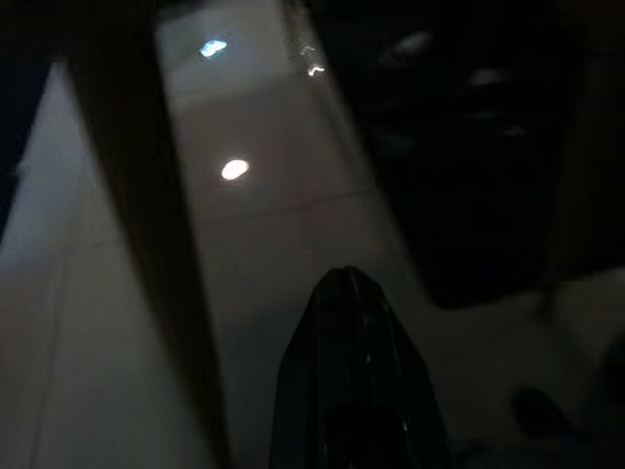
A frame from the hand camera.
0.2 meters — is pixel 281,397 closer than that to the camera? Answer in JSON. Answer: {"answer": true}
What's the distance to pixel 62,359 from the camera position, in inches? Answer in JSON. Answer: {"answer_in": 31.6}
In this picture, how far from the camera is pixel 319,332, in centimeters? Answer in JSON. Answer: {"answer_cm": 8.9}
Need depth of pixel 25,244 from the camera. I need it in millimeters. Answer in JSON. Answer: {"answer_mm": 958}
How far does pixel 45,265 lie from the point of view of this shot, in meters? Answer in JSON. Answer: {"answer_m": 0.921}
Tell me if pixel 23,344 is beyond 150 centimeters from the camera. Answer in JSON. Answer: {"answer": false}
